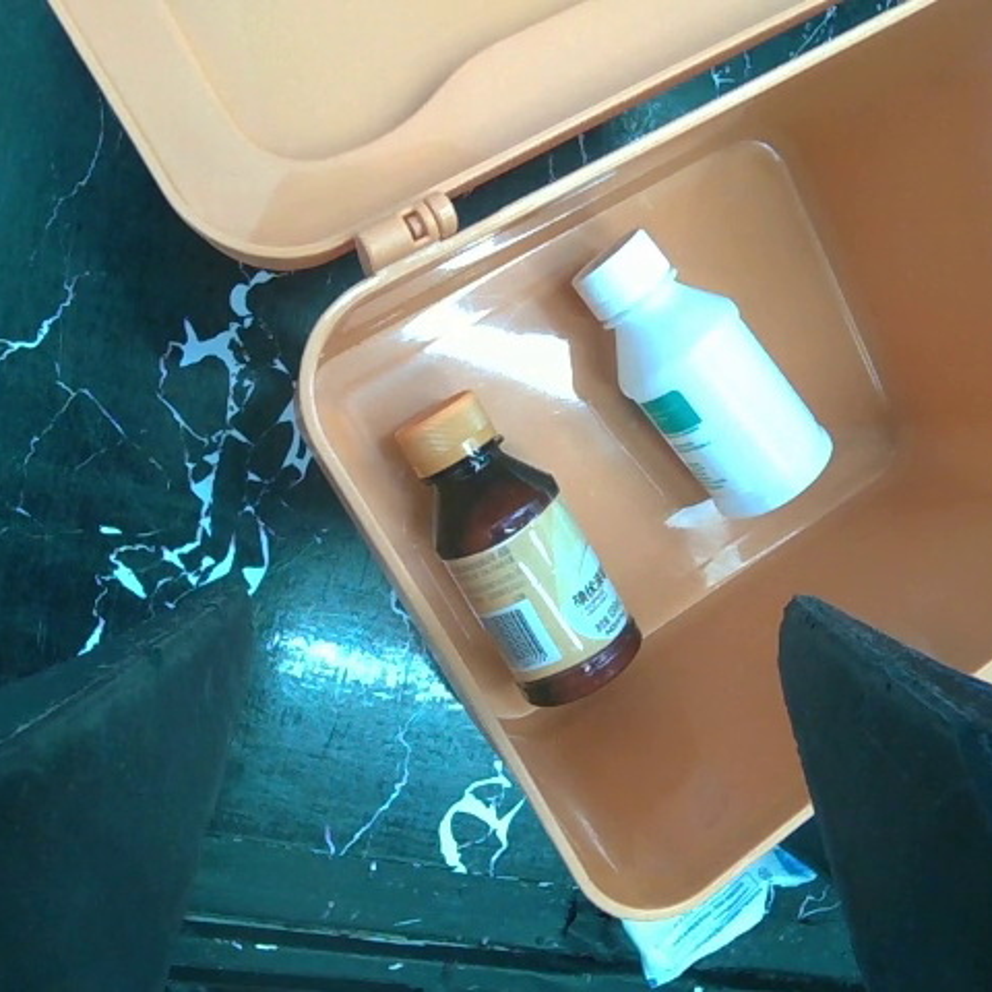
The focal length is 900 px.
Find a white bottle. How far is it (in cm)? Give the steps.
Location: (703, 381)
Edge pixels: (610, 253), (789, 499)
Span in the image = √((789 − 610)² + (499 − 253)²) = 304 px
Real span ≈ 9.8 cm
Depth = focal length × real span ÷ span in the image = 900 × 9.8 ÷ 304 = 29.0 cm
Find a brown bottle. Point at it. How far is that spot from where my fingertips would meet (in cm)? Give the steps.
Where the fingertips would meet: at (511, 611), depth ≈ 14.9 cm
Brown bottle: at (513, 548), depth ≈ 26.7 cm
Forward = object depth − fingertip depth = 26.7 − 14.9 = 11.8 cm
Right of the fingertips ≈ -0.1 cm
Down from the fingertips ≈ -0.5 cm
Distance = √(forward² + right² + down²) = √(11.8² + (-0.1)² + (-0.5)²) = 11.8 cm
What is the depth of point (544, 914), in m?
0.337
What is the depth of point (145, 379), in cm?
27.6
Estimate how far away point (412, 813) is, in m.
0.313
